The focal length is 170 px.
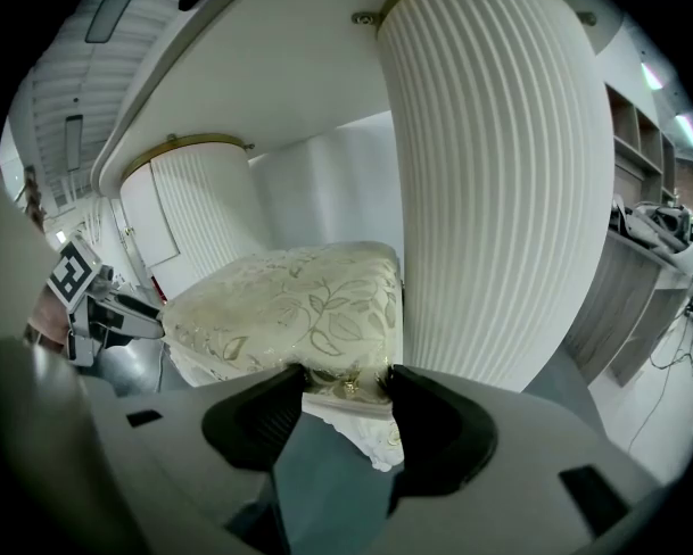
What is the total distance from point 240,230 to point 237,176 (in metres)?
0.145

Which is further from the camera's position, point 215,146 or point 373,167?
point 373,167

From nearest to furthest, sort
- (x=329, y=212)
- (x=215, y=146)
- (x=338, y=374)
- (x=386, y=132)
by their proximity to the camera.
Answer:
(x=338, y=374) → (x=215, y=146) → (x=386, y=132) → (x=329, y=212)

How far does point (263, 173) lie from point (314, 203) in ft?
0.838

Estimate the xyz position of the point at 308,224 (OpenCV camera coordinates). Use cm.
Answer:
(-15.0, -21.3, 66.6)

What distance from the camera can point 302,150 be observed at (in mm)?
529

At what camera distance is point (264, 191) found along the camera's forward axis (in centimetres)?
62.7

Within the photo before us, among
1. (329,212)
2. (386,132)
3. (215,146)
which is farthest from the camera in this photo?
(329,212)

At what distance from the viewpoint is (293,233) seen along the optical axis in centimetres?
69.8

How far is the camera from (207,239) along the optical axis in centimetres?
33.5

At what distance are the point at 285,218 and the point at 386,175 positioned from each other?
428 millimetres

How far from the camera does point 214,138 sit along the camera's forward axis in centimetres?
26.6

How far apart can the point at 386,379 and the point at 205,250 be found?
0.453 m

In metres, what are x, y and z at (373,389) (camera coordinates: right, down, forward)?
(0.016, 0.064, 0.088)

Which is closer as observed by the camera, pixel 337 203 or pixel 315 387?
pixel 315 387

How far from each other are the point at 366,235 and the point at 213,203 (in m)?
0.502

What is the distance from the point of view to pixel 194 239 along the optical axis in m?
0.311

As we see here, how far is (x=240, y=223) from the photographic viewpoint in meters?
0.395

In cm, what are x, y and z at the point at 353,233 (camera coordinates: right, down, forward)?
(2.6, -16.8, 64.8)

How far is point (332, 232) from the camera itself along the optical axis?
0.663 m

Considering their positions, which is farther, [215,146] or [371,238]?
[371,238]

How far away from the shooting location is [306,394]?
9.6 centimetres

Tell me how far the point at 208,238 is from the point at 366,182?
1.660 feet
